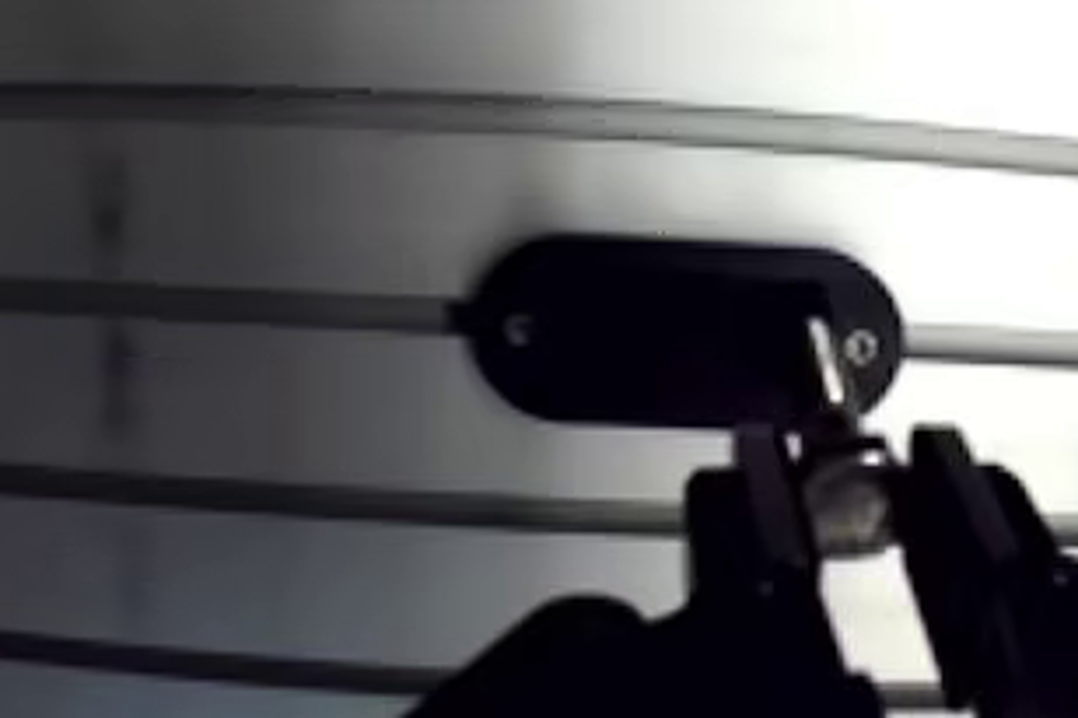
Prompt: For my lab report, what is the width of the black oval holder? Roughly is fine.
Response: Approximately 4 cm.

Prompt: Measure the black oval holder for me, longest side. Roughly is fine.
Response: Roughly 11 cm.

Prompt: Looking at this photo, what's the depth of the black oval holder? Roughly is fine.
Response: Close to 32 cm.

